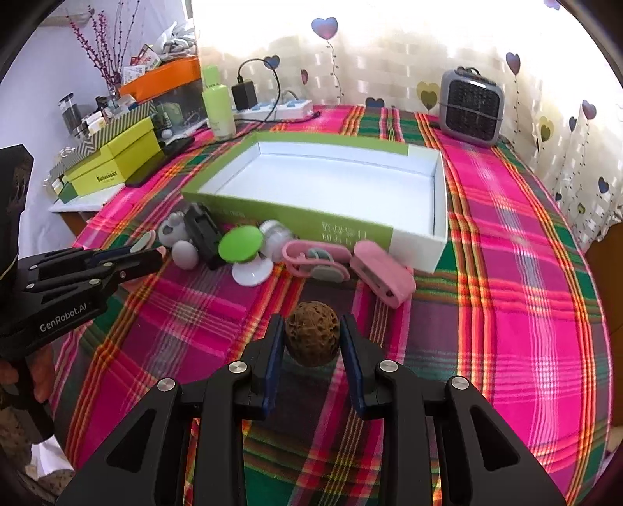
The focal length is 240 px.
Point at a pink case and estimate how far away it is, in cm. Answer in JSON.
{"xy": [384, 278], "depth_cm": 14.1}
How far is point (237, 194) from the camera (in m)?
0.255
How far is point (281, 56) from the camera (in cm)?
44.7
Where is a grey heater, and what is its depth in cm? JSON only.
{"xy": [471, 105], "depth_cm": 26.6}
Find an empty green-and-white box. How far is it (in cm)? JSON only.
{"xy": [296, 212], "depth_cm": 17.5}
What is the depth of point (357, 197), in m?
0.228
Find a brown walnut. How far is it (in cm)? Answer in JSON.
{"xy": [312, 335], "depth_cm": 10.1}
